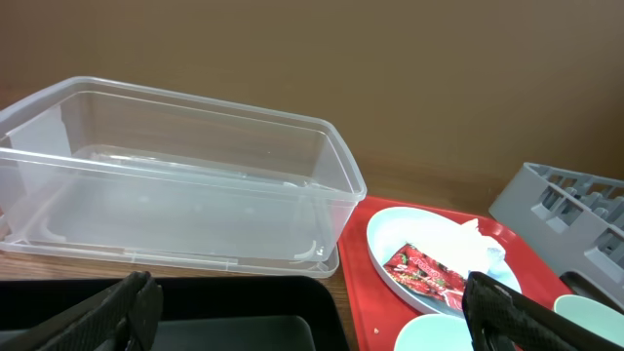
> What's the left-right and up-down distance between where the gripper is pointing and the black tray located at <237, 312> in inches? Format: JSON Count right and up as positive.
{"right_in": -2.5, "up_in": -5.8}
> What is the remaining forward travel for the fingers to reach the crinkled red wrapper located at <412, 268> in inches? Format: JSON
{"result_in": 7.7}
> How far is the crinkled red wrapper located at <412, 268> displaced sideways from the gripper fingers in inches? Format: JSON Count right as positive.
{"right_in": 4.3}
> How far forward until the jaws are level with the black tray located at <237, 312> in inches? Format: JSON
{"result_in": 4.6}
